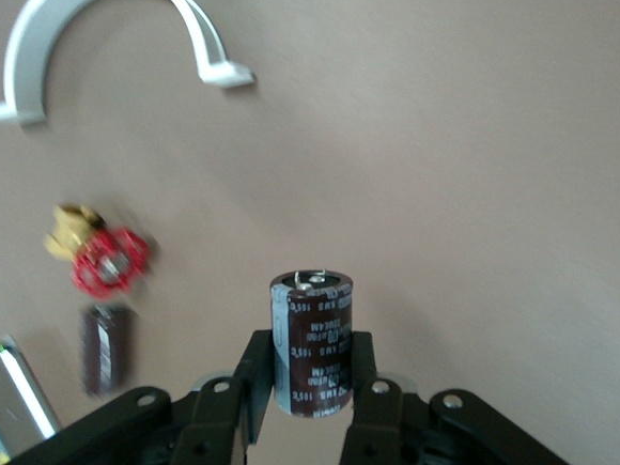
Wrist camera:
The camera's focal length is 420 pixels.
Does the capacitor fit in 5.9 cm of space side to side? yes
